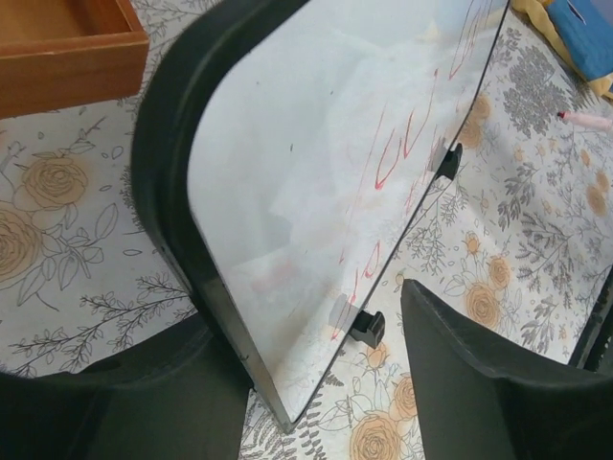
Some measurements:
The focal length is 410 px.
fingertip distance (the whiteboard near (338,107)) (centimetres): 8
